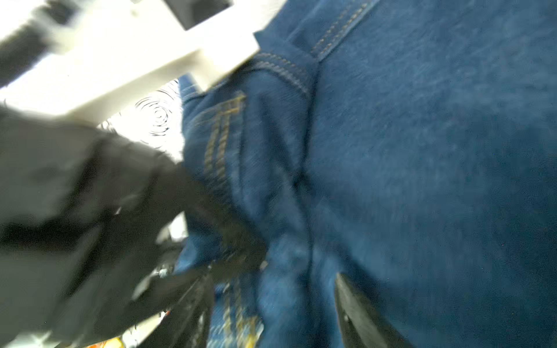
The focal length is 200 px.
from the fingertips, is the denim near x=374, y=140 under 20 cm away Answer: Yes
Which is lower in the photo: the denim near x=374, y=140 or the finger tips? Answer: The finger tips
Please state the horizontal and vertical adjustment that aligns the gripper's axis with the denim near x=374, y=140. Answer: Right by 4.6 cm; up by 6.0 cm
